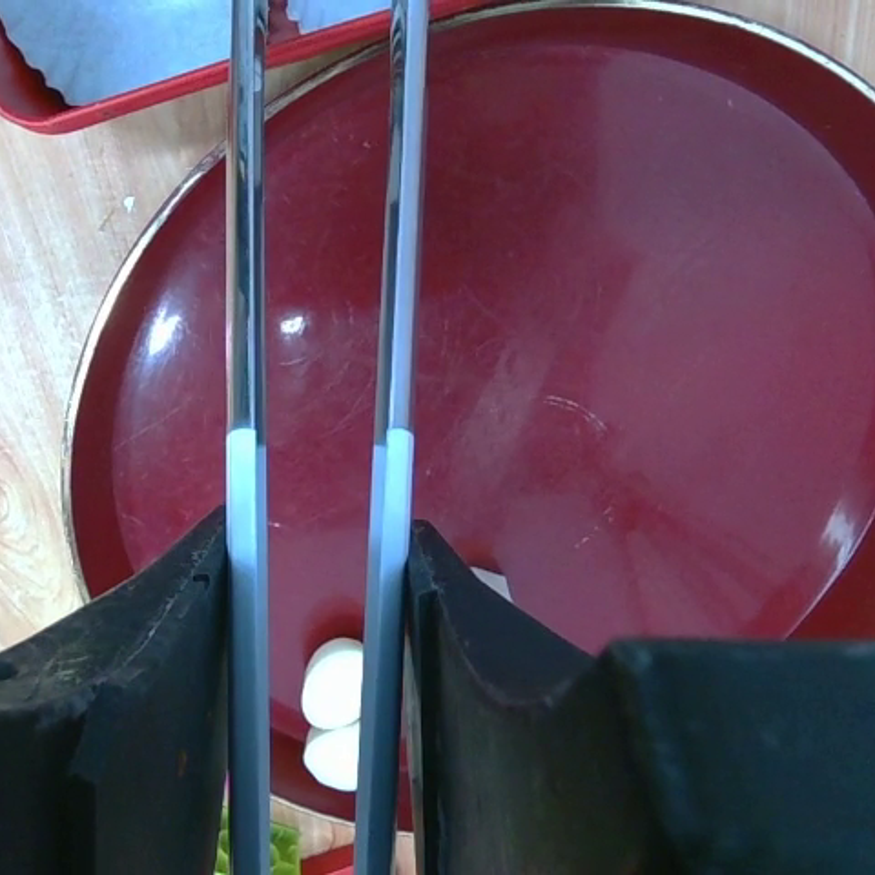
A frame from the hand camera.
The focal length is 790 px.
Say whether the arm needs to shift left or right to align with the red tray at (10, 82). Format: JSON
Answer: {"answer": "left"}
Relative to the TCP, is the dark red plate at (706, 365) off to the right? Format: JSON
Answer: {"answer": true}
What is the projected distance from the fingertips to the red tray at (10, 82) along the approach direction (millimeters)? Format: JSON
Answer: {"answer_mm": 93}
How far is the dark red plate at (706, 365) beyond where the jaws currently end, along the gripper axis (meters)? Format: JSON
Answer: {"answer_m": 0.105}
